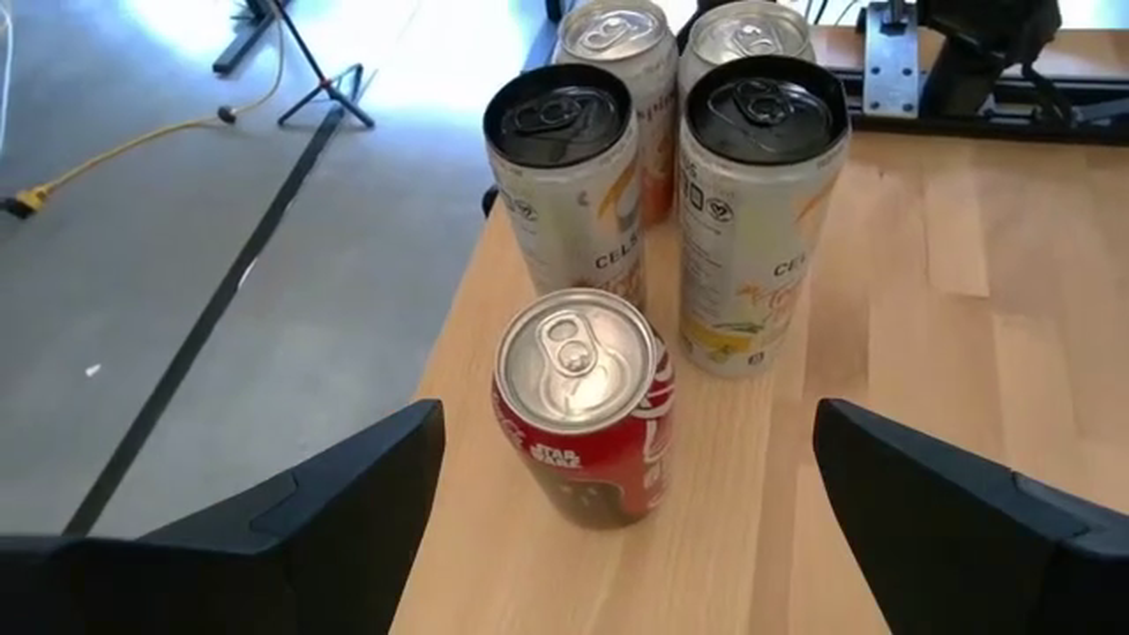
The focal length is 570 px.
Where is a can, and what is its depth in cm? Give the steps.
Pixel: (558, 122)
Edge pixels: (499, 191), (636, 185)
Size in pixels = √((636 - 499)² + (191 - 185)²) = 137 px
Actual size ≈ 5.1 cm
Distance = focal length · actual size / size in pixels = 570 · 5.1 / 137 = 21.2 cm
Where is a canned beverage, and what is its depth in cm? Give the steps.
Pixel: (583, 394)
Edge pixels: (494, 408), (671, 408)
Size in pixels = 671 - 494 = 177 px
Actual size ≈ 5.8 cm
Distance = focal length · actual size / size in pixels = 570 · 5.8 / 177 = 18.7 cm
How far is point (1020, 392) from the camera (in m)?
0.424
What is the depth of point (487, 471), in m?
0.298
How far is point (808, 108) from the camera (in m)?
0.189
